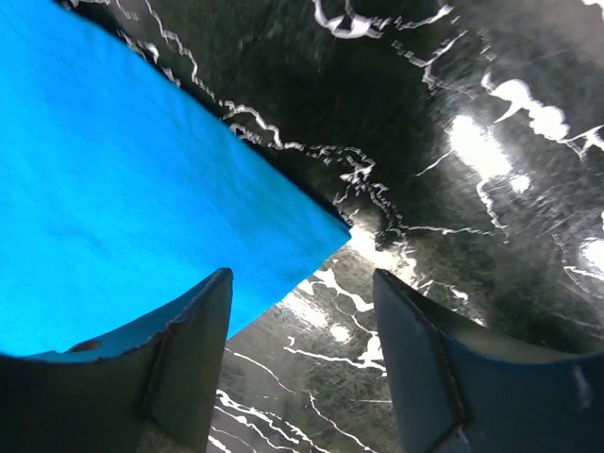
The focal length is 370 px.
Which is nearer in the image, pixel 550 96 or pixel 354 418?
pixel 550 96

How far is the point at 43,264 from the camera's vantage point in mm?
202

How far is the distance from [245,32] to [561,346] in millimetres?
188

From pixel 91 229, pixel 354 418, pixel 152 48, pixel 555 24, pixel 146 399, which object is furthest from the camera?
pixel 354 418

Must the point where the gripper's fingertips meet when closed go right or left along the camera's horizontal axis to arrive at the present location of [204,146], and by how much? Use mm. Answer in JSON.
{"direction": "left", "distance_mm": 39}

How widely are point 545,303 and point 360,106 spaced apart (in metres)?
0.116

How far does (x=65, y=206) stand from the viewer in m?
0.179

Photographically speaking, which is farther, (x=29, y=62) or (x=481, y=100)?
(x=29, y=62)

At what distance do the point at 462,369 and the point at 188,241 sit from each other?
0.138 metres

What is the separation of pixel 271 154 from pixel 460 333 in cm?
9.7

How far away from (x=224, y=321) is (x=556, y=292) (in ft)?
0.450

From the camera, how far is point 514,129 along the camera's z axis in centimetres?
12.7

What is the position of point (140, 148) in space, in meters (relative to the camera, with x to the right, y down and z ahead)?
(-0.070, -0.035, 0.156)

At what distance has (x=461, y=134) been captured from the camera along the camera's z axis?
5.14 inches

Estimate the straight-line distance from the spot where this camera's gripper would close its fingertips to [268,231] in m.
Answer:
0.029

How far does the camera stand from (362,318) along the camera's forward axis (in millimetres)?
180

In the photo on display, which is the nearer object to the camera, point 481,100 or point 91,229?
point 481,100

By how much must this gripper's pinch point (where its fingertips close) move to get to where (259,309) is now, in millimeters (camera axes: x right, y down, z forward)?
(-22, 21, 39)

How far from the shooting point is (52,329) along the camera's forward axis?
230 mm

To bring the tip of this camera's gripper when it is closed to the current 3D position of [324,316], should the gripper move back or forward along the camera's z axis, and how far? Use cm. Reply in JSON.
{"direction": "forward", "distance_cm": 3.5}

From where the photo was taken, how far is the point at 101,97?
0.486ft

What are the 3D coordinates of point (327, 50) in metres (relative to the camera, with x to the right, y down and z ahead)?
(0.008, -0.061, 0.126)

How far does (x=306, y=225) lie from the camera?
0.159m

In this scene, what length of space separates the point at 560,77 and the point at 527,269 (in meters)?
0.074

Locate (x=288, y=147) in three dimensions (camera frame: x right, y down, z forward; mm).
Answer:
(-7, -32, 145)

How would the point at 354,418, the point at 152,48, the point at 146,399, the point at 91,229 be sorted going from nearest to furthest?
the point at 146,399 → the point at 152,48 → the point at 91,229 → the point at 354,418

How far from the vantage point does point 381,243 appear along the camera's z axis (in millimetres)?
158
